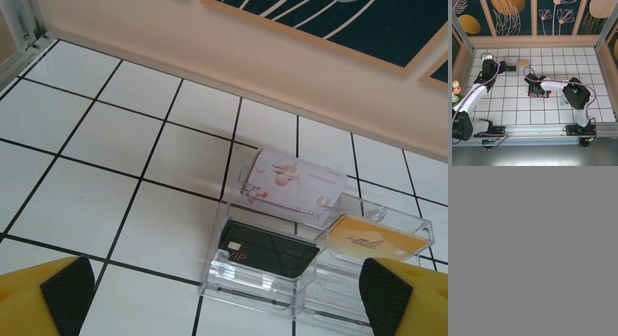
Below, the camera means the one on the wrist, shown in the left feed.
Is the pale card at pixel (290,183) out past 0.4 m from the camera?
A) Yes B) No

B

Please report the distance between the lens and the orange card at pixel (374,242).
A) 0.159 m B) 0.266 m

B

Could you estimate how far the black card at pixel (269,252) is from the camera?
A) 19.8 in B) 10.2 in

B

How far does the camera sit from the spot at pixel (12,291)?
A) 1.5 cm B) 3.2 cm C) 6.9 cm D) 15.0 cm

C

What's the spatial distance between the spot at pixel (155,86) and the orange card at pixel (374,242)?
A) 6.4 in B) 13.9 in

B

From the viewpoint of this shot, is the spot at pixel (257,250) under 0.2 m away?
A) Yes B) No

B

